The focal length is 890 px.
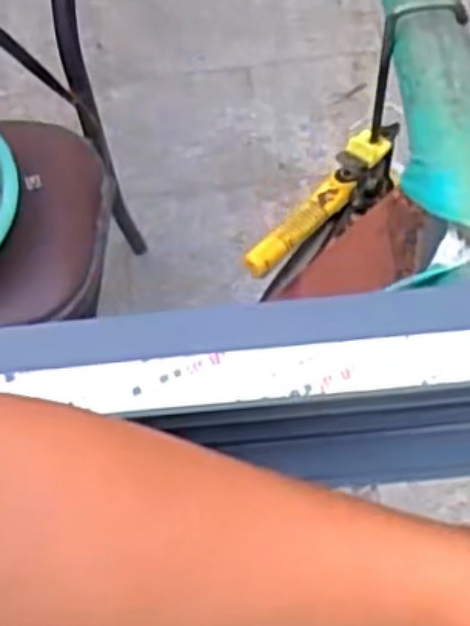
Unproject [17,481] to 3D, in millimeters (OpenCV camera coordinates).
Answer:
(-76, 59, 306)

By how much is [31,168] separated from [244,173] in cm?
63.1

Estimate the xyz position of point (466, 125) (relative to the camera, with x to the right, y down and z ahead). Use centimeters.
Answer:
(14.2, -11.5, 55.2)

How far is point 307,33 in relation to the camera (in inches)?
74.37

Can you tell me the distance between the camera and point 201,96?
1.84 metres

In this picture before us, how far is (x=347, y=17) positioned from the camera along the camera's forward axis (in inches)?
74.99

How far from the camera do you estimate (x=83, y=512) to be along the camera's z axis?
0.31 meters

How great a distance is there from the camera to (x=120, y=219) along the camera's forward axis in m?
1.60

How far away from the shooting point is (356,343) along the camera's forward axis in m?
0.41

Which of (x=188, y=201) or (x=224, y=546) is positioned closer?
(x=224, y=546)

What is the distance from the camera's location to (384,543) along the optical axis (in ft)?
1.18

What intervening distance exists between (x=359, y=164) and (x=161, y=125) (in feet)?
3.85

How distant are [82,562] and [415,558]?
13.6 centimetres

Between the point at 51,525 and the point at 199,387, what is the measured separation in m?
0.12

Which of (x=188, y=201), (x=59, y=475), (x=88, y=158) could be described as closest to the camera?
(x=59, y=475)

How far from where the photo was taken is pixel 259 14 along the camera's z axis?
190.0cm

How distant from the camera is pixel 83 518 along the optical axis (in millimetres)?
314

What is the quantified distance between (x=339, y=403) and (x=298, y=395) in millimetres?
22

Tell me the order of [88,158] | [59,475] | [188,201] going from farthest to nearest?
[188,201]
[88,158]
[59,475]

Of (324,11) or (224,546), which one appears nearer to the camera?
(224,546)

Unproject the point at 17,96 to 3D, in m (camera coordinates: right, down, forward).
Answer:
(-0.463, -0.461, 1.876)
